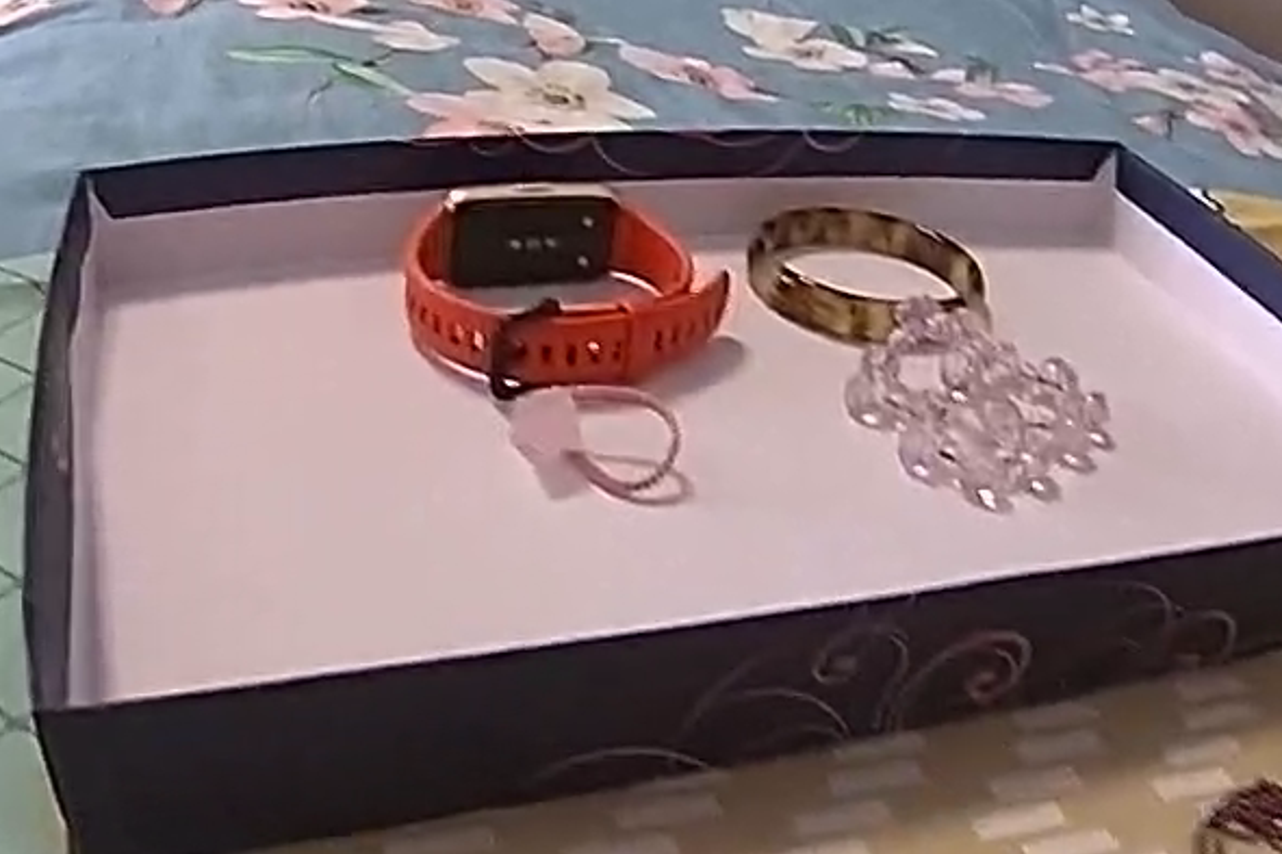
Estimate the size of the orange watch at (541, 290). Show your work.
Physical size ≈ 7.3 cm
Endpoints: (404, 300), (730, 278)
Apparent size = √((730 − 404)² + (300 − 278)²) = 327 px
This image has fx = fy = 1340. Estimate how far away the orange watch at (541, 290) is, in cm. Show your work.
Distance from the camera = focal length × physical size ÷ apparent size = 1340 × 7.3 ÷ 327 = 29.9 cm
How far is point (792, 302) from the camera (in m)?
0.32
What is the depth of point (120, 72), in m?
0.51
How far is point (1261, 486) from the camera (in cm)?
29.6
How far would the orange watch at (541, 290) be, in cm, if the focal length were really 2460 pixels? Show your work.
Distance from the camera = focal length × physical size ÷ apparent size = 2460 × 7.3 ÷ 327 = 54.9 cm
